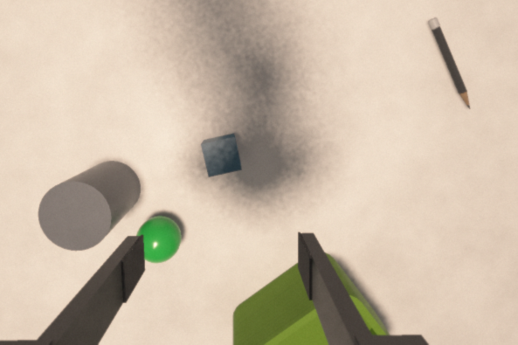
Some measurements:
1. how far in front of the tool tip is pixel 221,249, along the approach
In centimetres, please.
15.9 centimetres or so.
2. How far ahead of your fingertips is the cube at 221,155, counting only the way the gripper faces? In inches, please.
The cube at 221,155: 5.0 inches.
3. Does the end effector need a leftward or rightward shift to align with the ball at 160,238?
Left, no doubt.
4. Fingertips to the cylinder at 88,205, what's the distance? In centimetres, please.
Roughly 13.0 centimetres.
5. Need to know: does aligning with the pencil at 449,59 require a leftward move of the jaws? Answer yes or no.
no
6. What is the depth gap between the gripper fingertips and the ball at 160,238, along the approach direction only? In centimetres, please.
About 12.0 centimetres, forward only.
